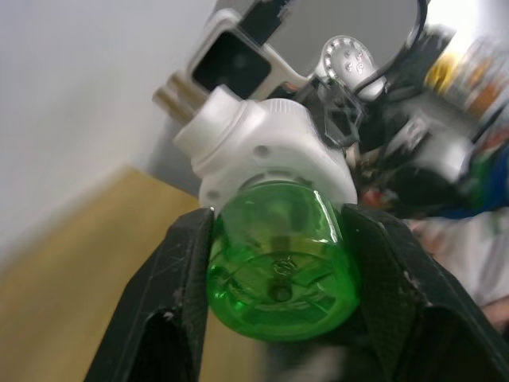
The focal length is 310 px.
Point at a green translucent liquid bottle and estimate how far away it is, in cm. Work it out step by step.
Pixel: (283, 276)
Edge pixels: (283, 182), (283, 340)
Apparent span = 340 - 182 = 158 px
Real span ≈ 4.5 cm
Depth = focal length × real span / apparent span = 310 × 4.5 / 158 = 8.8 cm
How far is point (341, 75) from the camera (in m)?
0.253
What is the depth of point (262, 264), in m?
0.079
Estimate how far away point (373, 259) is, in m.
0.075
